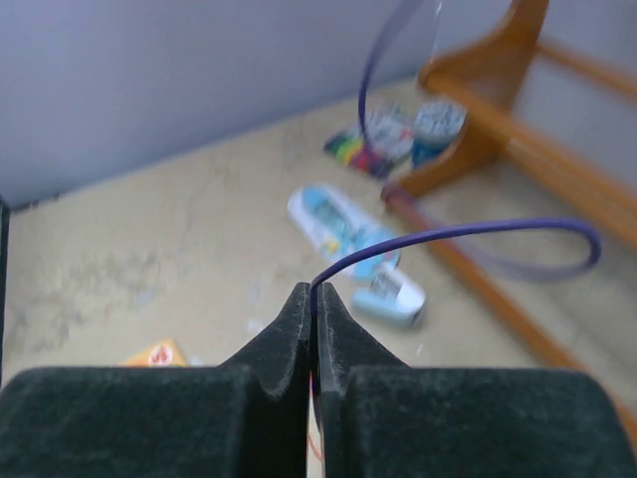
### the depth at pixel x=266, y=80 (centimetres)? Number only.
67.4

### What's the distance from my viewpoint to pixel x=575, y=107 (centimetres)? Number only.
44.5

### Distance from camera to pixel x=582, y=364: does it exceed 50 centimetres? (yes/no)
no

